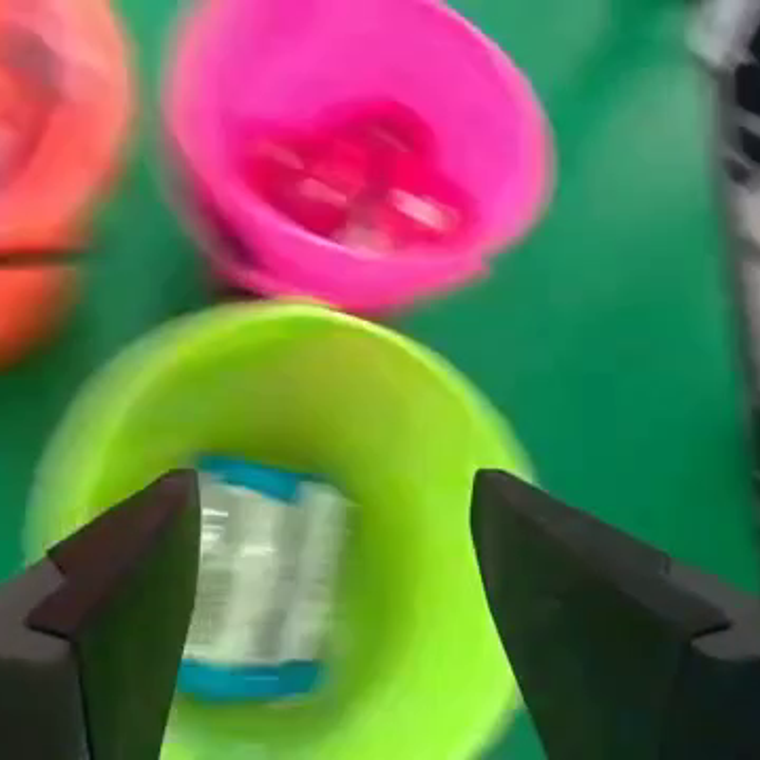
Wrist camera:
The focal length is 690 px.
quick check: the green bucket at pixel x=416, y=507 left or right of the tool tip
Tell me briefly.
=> Right.
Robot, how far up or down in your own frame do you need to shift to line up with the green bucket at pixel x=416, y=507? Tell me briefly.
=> Approximately 7.7 cm down.
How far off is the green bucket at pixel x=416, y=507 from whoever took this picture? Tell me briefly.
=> Looks like 26.0 cm.
